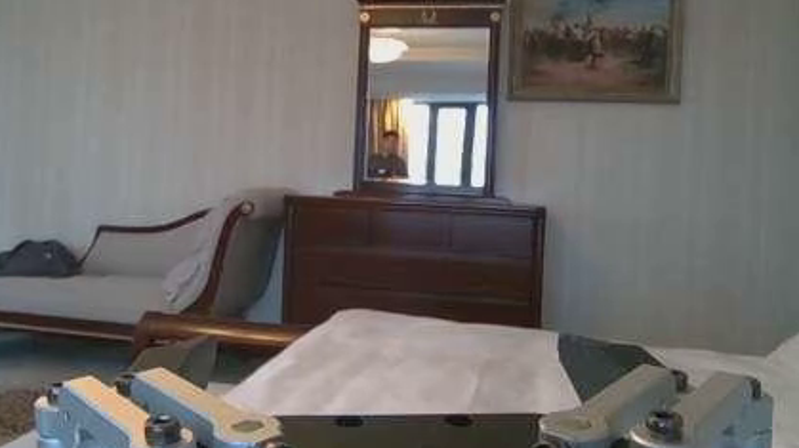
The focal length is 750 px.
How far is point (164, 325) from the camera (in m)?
1.902
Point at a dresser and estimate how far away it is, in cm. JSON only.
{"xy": [412, 256], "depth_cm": 321.1}
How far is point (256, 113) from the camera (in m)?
3.822
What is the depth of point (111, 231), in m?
3.888
